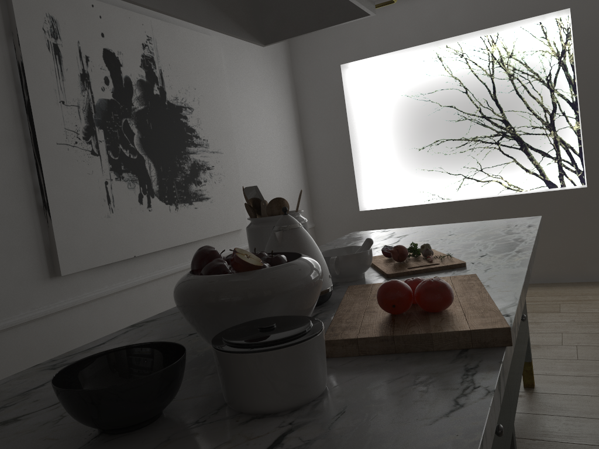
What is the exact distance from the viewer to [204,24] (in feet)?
4.78

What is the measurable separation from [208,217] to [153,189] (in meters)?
0.50

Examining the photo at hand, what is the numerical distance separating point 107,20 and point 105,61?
8.9 inches

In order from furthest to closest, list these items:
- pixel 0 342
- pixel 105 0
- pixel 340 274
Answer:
pixel 105 0 → pixel 0 342 → pixel 340 274

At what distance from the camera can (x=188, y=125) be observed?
10.4 feet

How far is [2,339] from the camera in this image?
2083mm

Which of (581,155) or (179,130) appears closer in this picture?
(179,130)

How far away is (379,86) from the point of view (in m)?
4.70

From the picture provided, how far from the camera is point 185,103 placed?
318cm

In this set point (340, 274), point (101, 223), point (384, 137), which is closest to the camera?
point (340, 274)

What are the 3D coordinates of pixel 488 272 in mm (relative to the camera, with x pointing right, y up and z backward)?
(473, -119, -1300)

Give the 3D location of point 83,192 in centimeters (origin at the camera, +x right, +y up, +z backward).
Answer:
(-102, 15, -245)

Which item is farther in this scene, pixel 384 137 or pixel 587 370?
pixel 384 137

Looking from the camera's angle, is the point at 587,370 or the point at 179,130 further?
the point at 179,130

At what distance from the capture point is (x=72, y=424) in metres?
0.72

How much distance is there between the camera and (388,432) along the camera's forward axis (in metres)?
0.58

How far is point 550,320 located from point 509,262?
1.96m

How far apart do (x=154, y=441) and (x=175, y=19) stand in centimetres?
308

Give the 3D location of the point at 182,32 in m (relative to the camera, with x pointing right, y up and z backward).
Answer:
(-0.73, 1.19, -3.21)

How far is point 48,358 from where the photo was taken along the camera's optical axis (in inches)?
89.0

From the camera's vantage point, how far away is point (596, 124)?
364 centimetres

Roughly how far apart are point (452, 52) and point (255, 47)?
5.46 feet

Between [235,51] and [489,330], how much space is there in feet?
11.2
